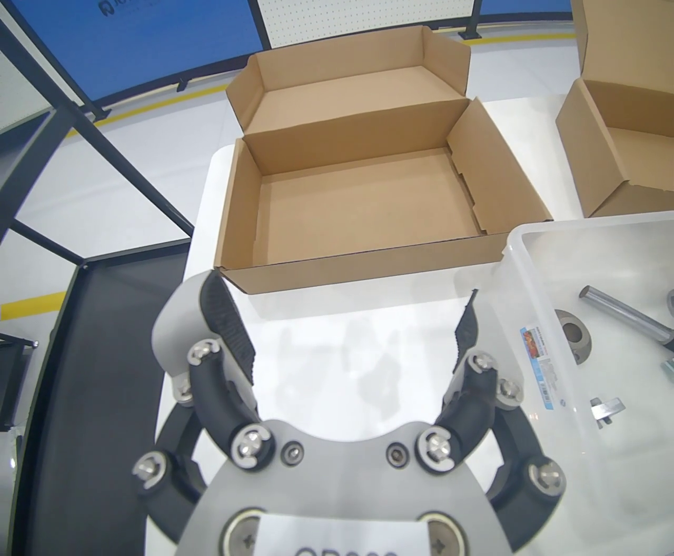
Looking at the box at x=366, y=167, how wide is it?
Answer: I'd estimate 31.7 centimeters.
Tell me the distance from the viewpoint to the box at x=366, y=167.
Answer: About 36.8 centimeters from the camera.
